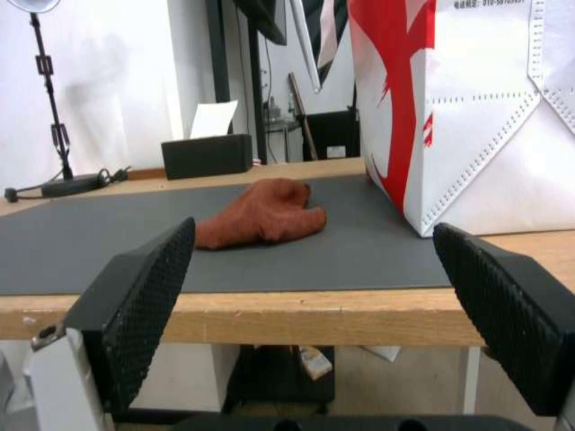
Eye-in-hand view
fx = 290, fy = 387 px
The red-and-white takeout bag @ (473, 114) further away than point (153, 101)? Return a boolean.
=> False
Is point (17, 69) farther from the camera than the rust-brown towel @ (263, 212), or is it the other way around?
=> Point (17, 69)
distance from camera to point (271, 361) in inches?
=> 49.5 in
Is it more than 28 in from the camera to point (439, 374)? Return a boolean.
=> True
Is point (475, 52) at less than 24 in from the camera? Return a boolean.
=> True
Can you estimate how far the rust-brown towel @ (263, 212) is from the red-and-white takeout bag @ (473, 114) in inches?
=> 8.3 in
Tell me the distance from the viewpoint to point (133, 42). Report lengths in inches.
=> 34.0 in
